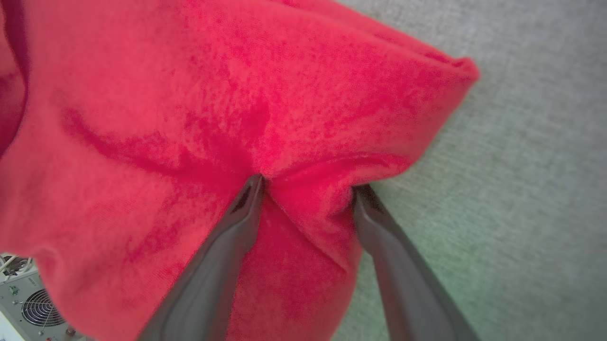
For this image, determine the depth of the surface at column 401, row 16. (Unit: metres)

0.08 m.

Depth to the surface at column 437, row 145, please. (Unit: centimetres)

8 cm.

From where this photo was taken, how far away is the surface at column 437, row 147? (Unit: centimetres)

8 cm.

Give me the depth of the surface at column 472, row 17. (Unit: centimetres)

7 cm.

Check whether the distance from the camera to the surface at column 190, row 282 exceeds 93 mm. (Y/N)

N.

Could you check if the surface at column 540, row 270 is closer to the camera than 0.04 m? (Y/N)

N.

